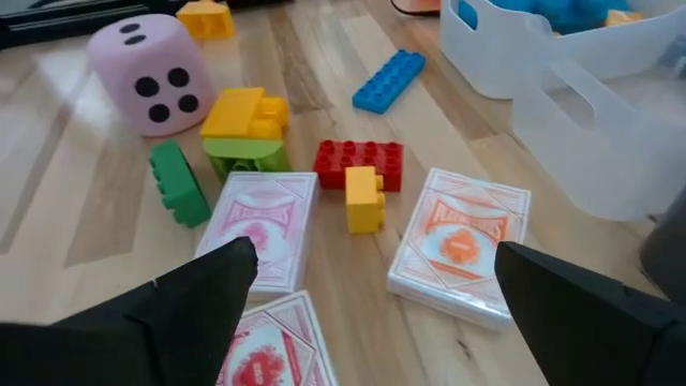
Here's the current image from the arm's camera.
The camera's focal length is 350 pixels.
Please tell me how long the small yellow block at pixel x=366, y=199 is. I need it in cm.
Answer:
~4.3cm
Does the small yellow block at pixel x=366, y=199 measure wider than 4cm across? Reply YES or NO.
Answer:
NO
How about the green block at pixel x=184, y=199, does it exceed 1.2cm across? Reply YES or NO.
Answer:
YES
